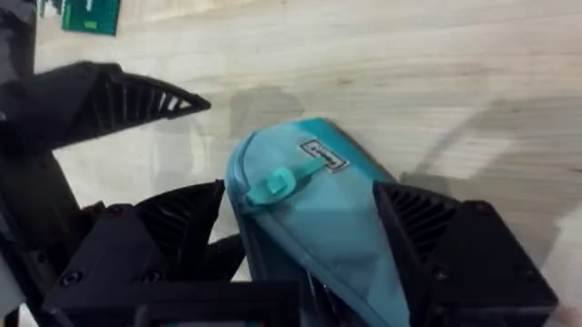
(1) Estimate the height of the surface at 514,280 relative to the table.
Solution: It's 5.9in up.
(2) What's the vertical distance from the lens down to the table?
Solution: It's 9.9in up.
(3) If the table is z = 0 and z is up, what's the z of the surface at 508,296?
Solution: Its height is 6.1in.
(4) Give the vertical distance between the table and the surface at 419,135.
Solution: It's 0.0in up.
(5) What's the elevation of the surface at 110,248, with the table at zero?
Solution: Its height is 7.8in.
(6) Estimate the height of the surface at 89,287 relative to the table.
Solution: Its height is 8.2in.
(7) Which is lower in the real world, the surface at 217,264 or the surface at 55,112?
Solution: It's the surface at 217,264.
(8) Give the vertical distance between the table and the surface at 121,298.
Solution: Its height is 8.1in.
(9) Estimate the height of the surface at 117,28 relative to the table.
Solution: Its height is 0.0in.
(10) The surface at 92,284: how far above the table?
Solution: It's 8.1in up.
